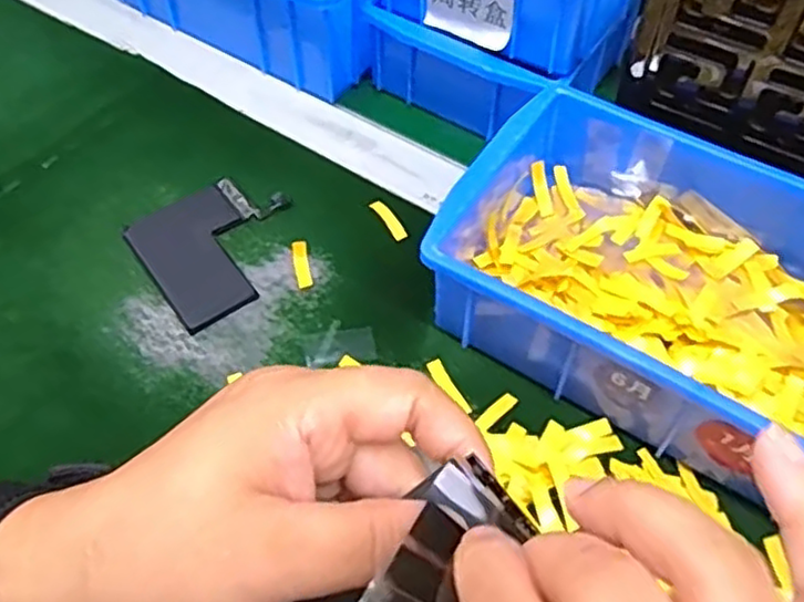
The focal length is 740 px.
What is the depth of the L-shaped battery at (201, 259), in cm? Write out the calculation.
Edge pixels: (152, 281), (291, 202)
True size ≈ 8.3 cm
Apparent size = √((291 - 152)² + (281 - 202)²) = 160 px
Distance from the camera = focal length × true size / apparent size = 740 × 8.3 / 160 = 38.4 cm
